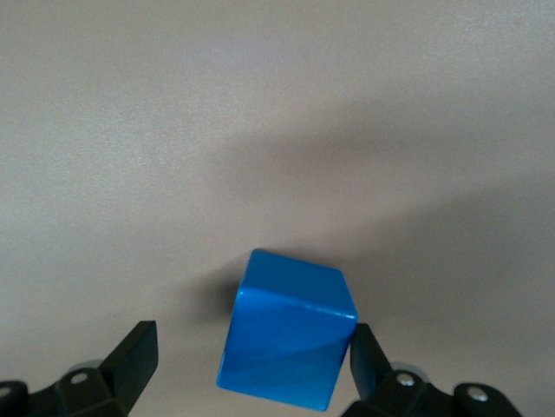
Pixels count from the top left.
(1) distance camera the blue block
(Unit: mm) No need to be exact. Format: JSON
Solution: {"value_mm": 135}
(2) Quick one: is the blue block under 30 millimeters wide? Format: JSON
Solution: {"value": false}
